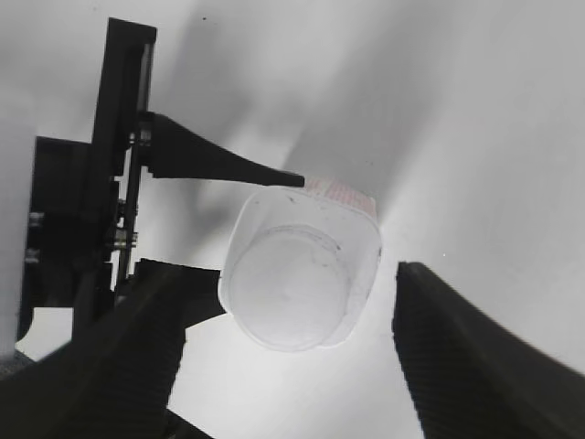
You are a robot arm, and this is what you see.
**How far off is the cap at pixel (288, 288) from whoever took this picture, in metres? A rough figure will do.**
Approximately 0.15 m.

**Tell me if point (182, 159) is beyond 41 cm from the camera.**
no

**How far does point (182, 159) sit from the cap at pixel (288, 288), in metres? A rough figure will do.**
Somewhere around 0.07 m.

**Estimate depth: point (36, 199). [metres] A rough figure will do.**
Close to 0.15 m.

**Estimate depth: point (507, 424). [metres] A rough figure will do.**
I'd estimate 0.06 m.

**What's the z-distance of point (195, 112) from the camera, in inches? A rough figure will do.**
Maybe 11 in.

